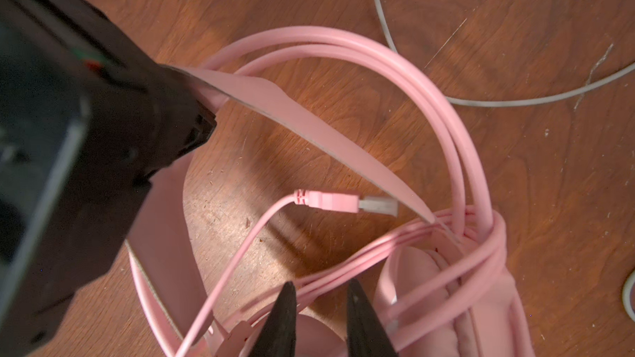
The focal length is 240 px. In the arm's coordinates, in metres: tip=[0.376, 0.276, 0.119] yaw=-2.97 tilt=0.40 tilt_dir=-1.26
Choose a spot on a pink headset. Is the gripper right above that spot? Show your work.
Pink headset: at (448, 306)
Spot straight below the gripper: (325, 212)
Error right in the image ~ 0.047 m
Error up in the image ~ 0.002 m
Image right, in the arm's axes = (cos(yaw), sin(yaw)) = (cos(-2.97), sin(-2.97)) = (-0.985, -0.171)
Image up, in the arm's axes = (-sin(yaw), cos(yaw)) = (0.171, -0.985)
Move = error right * image right + error up * image up = 0.047 * (-0.985, -0.171) + 0.002 * (0.171, -0.985) = (-0.046, -0.010) m
New position = tip + move = (0.376, 0.276) + (-0.046, -0.010) = (0.330, 0.266) m
Distance to move = sqrt((-0.046)**2 + (-0.010)**2) = 0.047 m
Lined up (within 0.02 m)? 0.047 >= 0.02, so no
